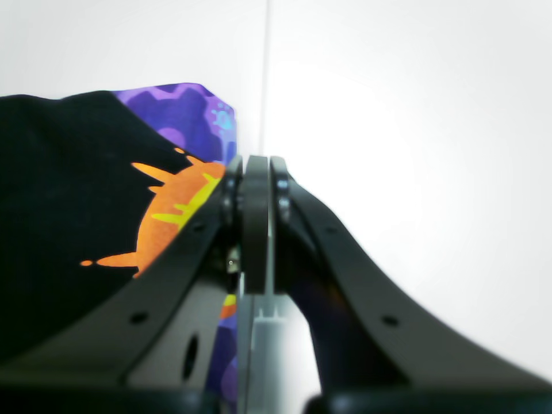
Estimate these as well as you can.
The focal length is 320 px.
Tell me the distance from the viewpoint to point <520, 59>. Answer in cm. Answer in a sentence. Relative to the camera, point <520, 59> sits at a depth of 21.8 cm.
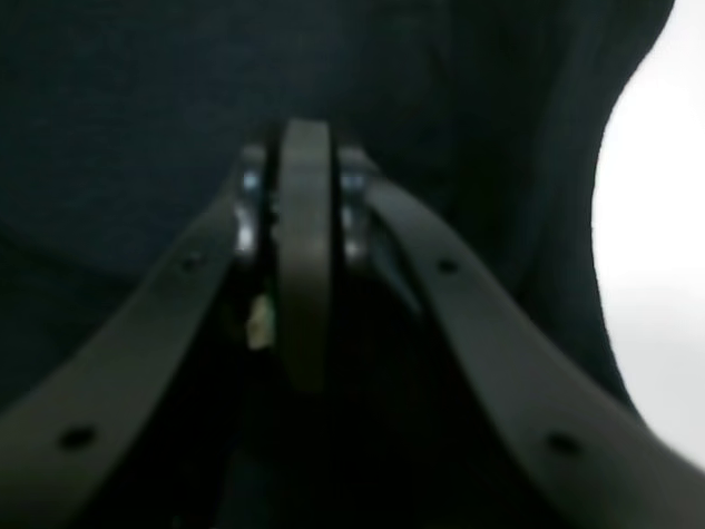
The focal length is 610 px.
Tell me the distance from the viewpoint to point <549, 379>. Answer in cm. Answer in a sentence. Relative to the camera, point <549, 379> sits at a depth of 6.8 cm.
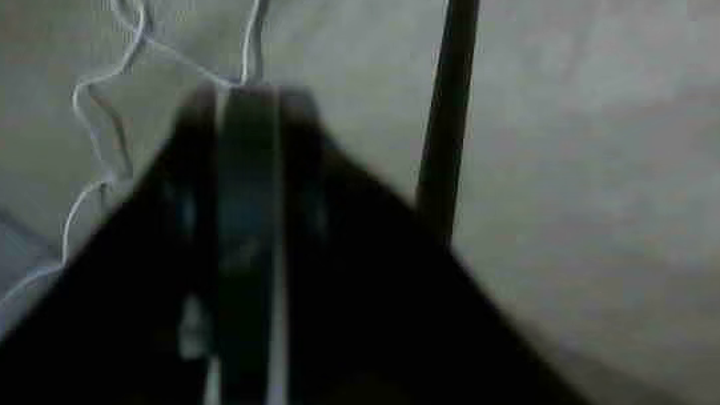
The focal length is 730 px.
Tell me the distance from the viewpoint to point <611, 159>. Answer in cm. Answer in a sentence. Relative to the camera, point <611, 159> sits at a depth of 31.8 cm.
